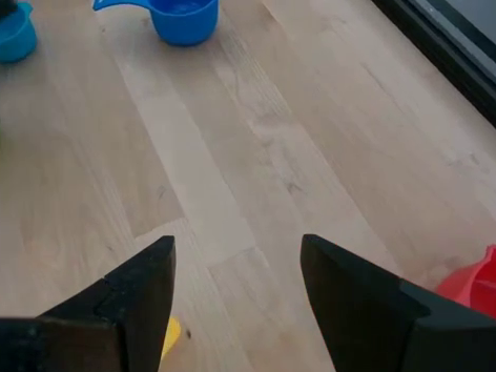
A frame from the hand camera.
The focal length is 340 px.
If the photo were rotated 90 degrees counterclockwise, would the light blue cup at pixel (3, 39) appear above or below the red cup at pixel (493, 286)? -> below
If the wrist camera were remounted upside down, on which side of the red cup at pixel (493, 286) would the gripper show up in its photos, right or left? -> right
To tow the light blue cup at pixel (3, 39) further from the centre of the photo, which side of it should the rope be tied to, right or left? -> left
